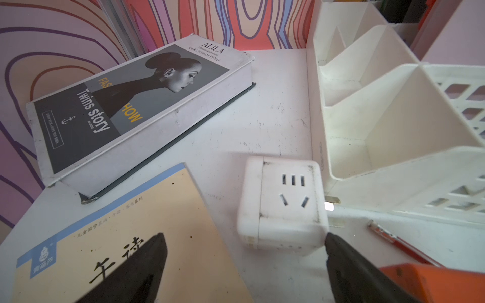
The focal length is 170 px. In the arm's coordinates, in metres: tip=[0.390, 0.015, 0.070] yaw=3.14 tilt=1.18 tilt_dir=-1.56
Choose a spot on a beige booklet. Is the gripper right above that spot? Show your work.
Beige booklet: pixel (64, 266)
Where the gripper would land: (247, 263)
Gap right in the image ≈ -0.159 m
Gap up in the image ≈ 0.000 m
Image right, in the arm's axes = (cos(yaw), sin(yaw)) = (cos(3.14), sin(3.14)) = (-1.000, 0.002)
Image up, in the arm's axes = (-sin(yaw), cos(yaw)) = (-0.002, -1.000)
Move = gap right * image right + gap up * image up = -0.159 * (-1.000, 0.002) + 0.000 * (-0.002, -1.000) = (0.159, 0.000) m
Target = tip + move = (0.390, 0.015) + (0.159, 0.000) = (0.549, 0.015) m
Distance to move = sqrt(0.159^2 + 0.000^2) = 0.159 m
Lined up (within 0.02 m)? 0.159 >= 0.02, so no
